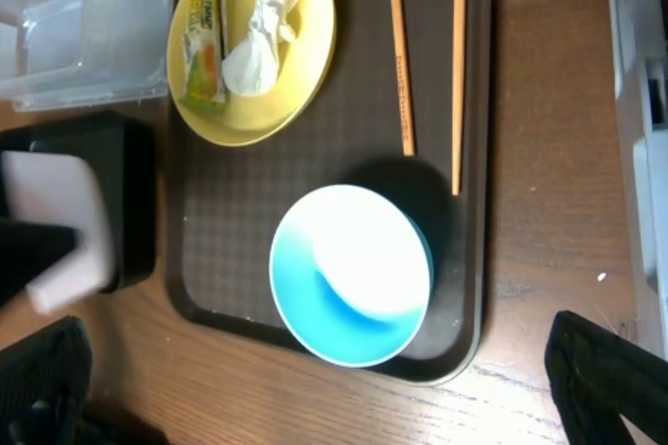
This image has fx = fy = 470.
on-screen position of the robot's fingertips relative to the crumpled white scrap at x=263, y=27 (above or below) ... below
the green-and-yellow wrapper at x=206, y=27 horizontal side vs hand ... left
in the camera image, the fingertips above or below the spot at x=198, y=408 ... above
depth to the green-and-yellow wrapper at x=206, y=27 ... 0.42 m
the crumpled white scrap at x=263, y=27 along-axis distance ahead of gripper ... 0.31 m
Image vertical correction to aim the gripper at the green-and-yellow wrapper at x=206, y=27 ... up
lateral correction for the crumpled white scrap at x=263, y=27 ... left
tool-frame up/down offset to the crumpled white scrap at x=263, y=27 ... 0.03 m up
